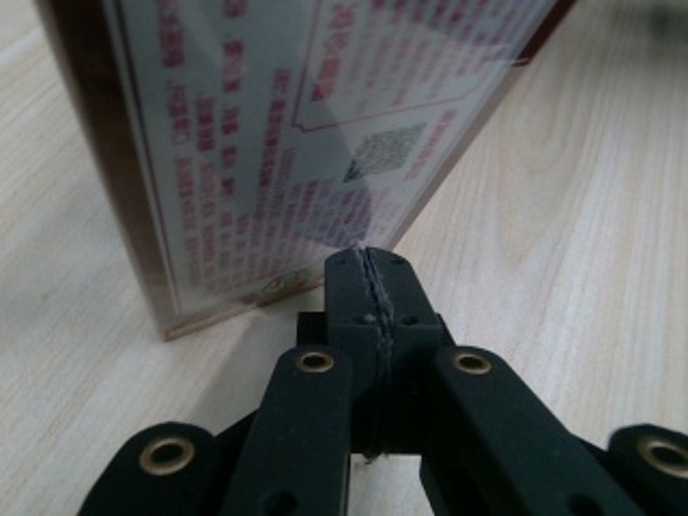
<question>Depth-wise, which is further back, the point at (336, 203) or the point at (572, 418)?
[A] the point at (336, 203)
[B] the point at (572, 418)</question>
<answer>[B]</answer>
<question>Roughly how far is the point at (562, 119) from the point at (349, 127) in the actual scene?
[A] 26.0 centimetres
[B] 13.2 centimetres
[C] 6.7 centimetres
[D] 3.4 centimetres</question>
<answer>[B]</answer>
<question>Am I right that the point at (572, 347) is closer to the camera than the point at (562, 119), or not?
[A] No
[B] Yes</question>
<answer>[B]</answer>
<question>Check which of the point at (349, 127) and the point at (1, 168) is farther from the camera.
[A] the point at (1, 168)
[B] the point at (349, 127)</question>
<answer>[A]</answer>
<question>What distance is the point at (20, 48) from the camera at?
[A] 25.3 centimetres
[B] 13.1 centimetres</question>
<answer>[B]</answer>
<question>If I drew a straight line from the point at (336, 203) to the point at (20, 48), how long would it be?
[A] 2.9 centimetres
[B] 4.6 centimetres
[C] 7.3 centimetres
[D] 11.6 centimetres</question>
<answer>[D]</answer>
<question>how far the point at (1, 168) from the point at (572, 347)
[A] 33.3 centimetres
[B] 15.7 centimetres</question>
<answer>[B]</answer>
